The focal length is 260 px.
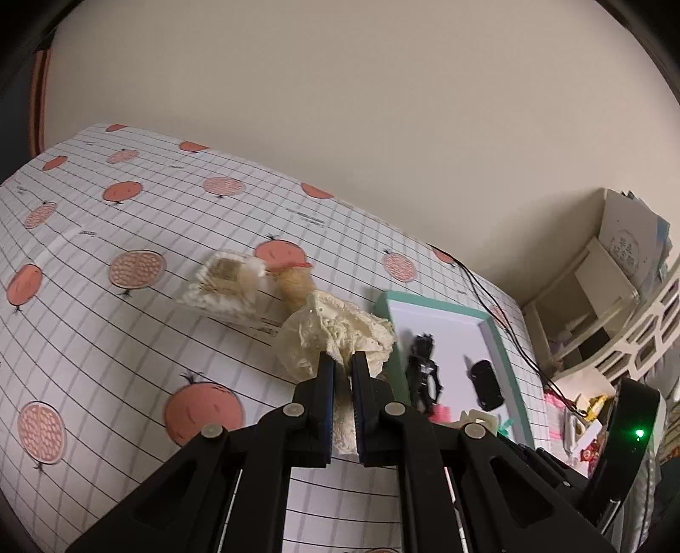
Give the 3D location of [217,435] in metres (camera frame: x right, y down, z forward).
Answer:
(-0.035, 0.041, 0.062)

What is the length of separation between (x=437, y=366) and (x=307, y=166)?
43.1cm

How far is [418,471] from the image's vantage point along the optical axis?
0.050 meters

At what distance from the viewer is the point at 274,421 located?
0.071 metres

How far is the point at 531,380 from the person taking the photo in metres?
0.397

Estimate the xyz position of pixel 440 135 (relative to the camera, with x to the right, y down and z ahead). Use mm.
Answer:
(194, -299, 406)

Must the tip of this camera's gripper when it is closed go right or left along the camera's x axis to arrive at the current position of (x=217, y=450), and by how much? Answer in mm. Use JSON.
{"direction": "left", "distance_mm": 33}

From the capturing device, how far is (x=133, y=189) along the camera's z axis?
0.293 meters

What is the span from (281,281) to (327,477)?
0.646ft

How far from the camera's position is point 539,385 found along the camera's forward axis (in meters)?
0.398

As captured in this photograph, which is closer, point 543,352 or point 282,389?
point 282,389

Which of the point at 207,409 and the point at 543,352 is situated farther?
the point at 543,352

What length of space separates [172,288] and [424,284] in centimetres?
37.4

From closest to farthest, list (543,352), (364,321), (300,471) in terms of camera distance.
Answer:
1. (364,321)
2. (300,471)
3. (543,352)

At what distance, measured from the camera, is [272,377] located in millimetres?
231

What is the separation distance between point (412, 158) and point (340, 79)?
210 mm

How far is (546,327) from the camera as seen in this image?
634 mm

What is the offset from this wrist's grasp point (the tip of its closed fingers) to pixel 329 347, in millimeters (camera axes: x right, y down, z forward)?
(-4, -10, -15)

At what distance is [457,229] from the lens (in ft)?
1.741

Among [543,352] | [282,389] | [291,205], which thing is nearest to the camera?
[282,389]

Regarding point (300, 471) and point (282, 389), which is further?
point (282, 389)

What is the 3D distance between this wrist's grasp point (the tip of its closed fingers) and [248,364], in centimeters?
13.3

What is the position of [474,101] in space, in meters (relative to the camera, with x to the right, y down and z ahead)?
(0.253, -0.356, 0.342)

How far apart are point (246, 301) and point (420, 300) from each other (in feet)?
0.757

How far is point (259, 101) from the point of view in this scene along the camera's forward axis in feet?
1.319

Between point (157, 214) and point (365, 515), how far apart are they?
17.03 inches

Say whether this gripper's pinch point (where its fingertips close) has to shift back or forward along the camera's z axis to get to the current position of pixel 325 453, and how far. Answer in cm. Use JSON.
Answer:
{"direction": "back", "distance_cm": 6.6}
